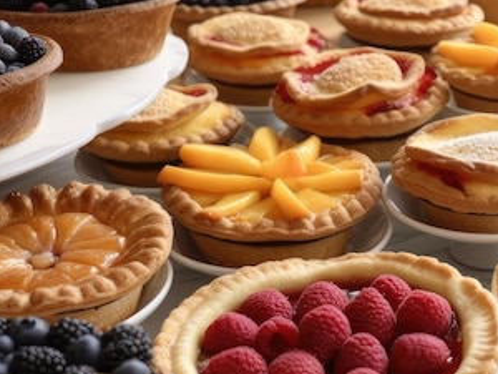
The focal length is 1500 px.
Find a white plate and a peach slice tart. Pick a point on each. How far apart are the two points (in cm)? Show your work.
White plate: at (357, 243), depth ≈ 67.6 cm
Peach slice tart: at (269, 196), depth ≈ 65.6 cm
Difference in the image plane ≈ 4.2 cm
Depth difference = 67.6 - 65.6 = 2.0 cm
Distance = √(difference in the image plane² + depth difference²) = √(4.2² + 2.0²) = 4.7 cm
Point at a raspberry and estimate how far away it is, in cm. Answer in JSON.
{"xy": [236, 373], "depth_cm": 54.2}
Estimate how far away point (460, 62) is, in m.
0.778
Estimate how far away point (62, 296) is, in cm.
57.1
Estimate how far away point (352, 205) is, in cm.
65.1
